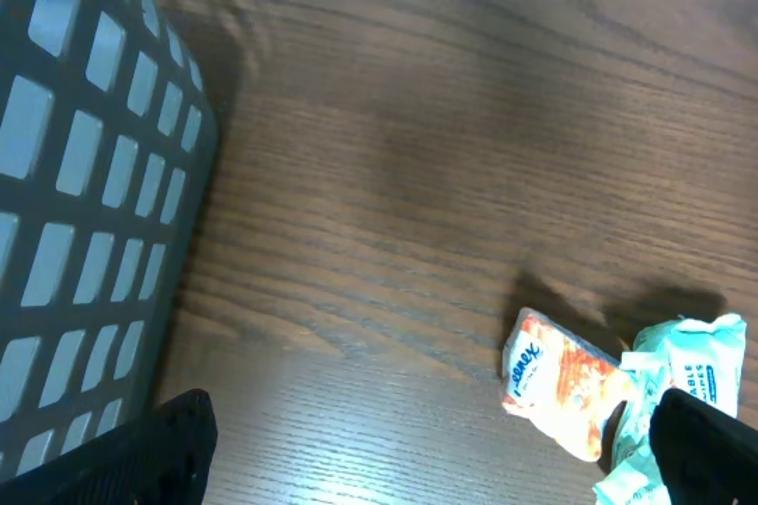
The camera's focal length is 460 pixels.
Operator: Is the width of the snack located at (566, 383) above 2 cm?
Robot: yep
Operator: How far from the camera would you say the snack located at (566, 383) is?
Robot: roughly 21.5 cm
